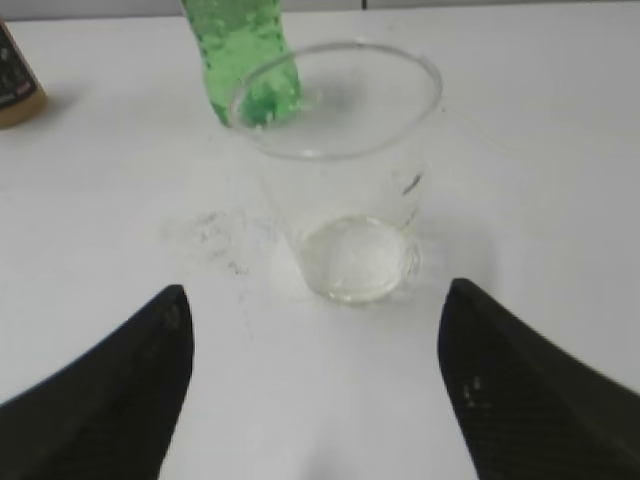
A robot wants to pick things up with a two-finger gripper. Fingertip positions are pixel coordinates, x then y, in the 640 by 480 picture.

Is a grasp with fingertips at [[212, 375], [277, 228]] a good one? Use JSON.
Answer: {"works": false, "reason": "finger_hits_object"}

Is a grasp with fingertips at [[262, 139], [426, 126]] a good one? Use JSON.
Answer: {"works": false, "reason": "misses"}

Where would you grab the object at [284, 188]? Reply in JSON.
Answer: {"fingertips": [[220, 225], [458, 184]]}

